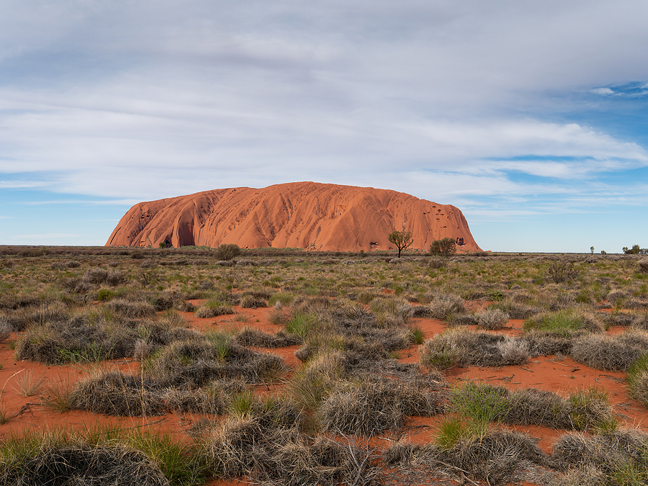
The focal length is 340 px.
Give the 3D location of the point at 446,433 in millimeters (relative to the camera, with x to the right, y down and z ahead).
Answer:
(1113, 1740, 3096)

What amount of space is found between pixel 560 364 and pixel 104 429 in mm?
6904

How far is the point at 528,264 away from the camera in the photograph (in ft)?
98.3

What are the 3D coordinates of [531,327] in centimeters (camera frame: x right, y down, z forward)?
(493, 201, 805)

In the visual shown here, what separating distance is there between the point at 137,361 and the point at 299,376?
3051 mm

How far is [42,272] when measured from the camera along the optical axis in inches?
856

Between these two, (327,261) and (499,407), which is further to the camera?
(327,261)

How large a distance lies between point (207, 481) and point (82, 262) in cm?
3796

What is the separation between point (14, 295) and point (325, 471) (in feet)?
42.5

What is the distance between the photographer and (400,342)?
270 inches

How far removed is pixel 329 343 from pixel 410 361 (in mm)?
1460

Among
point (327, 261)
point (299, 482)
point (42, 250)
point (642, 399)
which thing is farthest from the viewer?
point (42, 250)

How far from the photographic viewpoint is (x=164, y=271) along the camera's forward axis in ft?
78.0

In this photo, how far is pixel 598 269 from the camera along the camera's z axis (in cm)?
2397

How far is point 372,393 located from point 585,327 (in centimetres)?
660

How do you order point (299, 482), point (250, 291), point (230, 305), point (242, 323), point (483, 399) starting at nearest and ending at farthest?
point (299, 482), point (483, 399), point (242, 323), point (230, 305), point (250, 291)

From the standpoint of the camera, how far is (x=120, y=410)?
397 centimetres

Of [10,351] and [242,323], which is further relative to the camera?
[242,323]

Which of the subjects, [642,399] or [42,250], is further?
[42,250]

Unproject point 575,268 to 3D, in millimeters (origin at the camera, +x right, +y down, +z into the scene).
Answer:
(15524, 1599, 20938)

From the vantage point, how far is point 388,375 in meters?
4.98

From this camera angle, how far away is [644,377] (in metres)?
4.40

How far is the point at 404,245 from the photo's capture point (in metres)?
47.3
